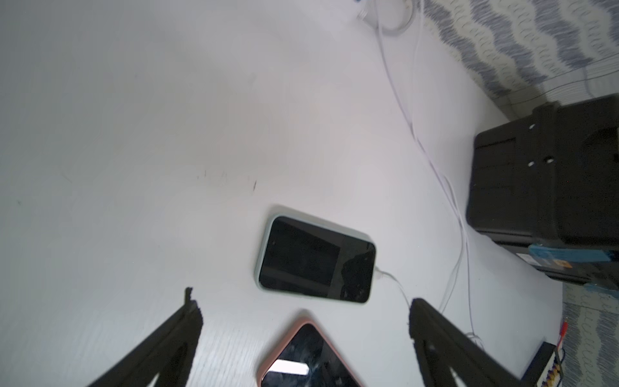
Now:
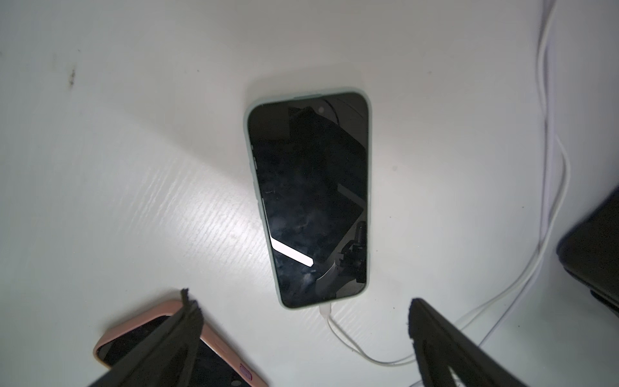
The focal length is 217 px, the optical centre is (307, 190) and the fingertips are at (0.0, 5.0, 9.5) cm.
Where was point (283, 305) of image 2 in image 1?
[359, 302]
